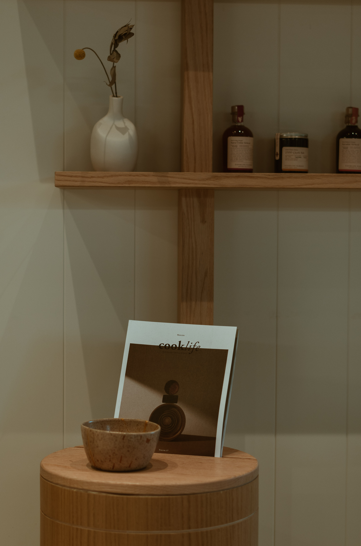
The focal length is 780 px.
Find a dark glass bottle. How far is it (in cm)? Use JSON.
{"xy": [238, 144], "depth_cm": 168.6}
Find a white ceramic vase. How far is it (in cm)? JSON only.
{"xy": [114, 141], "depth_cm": 164.7}
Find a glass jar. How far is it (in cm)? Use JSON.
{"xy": [291, 152], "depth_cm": 169.0}
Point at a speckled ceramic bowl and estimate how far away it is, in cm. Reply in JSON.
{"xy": [119, 443], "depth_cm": 139.3}
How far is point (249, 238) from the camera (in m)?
1.798
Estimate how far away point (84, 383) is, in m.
1.781
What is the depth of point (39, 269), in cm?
177.3
